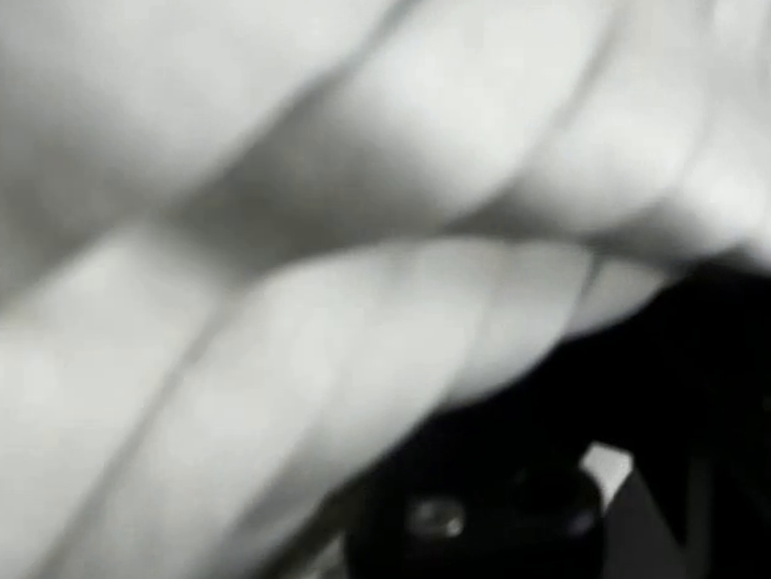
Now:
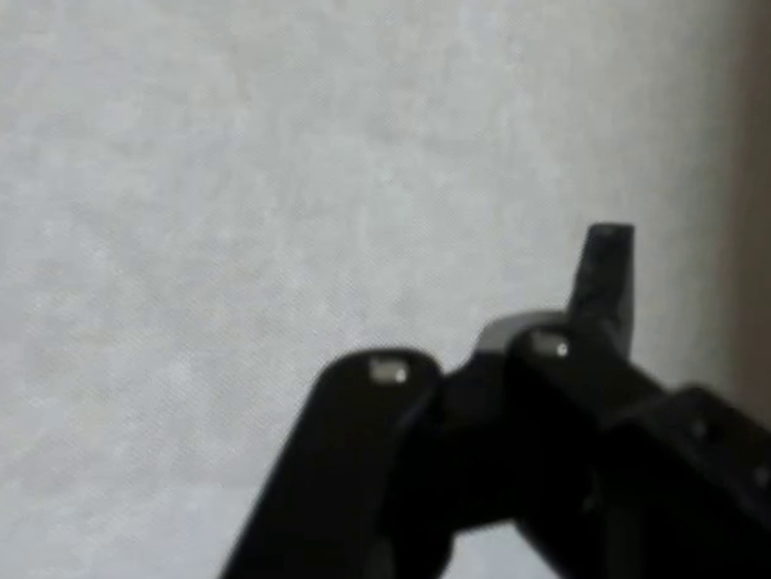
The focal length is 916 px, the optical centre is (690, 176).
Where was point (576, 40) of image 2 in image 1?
out of view
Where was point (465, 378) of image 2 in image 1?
on the gripper
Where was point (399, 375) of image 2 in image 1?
on the gripper
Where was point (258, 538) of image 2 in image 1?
on the gripper
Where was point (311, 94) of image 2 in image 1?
out of view
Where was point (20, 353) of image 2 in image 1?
out of view
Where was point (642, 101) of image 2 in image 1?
out of view
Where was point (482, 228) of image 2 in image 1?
out of view
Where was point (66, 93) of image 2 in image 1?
out of view
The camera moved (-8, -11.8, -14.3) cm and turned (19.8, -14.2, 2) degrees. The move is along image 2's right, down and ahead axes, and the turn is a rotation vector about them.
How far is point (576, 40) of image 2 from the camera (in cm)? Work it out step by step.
In image 1: out of view, so can't triangulate
Depth ≈ 46.3 cm
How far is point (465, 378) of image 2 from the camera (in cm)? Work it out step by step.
In image 1: it moves with the camera, so can't triangulate
Depth ≈ 11.8 cm
